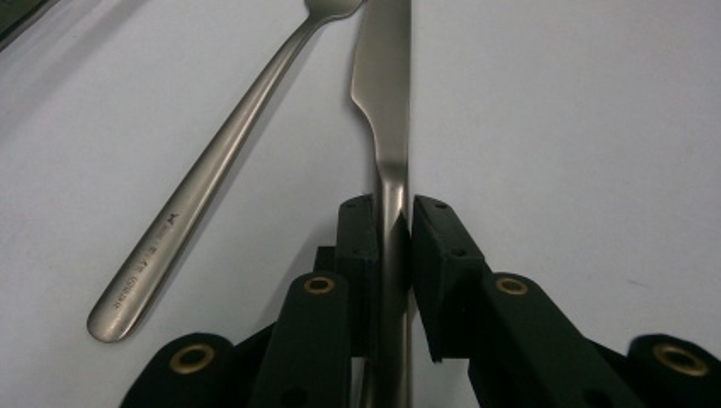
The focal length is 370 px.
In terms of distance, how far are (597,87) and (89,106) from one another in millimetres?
188

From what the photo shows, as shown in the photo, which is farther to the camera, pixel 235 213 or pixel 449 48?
pixel 449 48

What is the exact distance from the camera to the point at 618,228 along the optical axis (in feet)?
0.393

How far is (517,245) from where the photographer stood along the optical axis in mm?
116

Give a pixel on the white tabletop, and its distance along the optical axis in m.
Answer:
(577, 128), 0.133 m

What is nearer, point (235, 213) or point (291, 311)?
point (291, 311)

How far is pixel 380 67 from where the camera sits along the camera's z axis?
0.406ft

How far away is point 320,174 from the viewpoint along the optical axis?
0.123 meters

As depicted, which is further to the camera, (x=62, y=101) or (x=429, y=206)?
(x=62, y=101)

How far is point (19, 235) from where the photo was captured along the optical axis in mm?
112

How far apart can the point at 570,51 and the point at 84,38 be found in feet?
0.625

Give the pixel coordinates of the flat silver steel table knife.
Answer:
[385, 102]

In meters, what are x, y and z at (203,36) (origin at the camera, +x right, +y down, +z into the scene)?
(-0.061, -0.065, 0.143)

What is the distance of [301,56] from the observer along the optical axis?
5.52 inches

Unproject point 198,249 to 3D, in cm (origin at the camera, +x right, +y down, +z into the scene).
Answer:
(-4.9, 1.4, 11.2)

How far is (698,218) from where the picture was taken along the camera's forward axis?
0.401ft

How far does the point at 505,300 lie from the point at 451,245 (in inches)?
0.60

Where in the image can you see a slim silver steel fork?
(223, 170)

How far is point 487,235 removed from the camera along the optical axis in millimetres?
117

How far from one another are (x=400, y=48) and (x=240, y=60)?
0.197ft
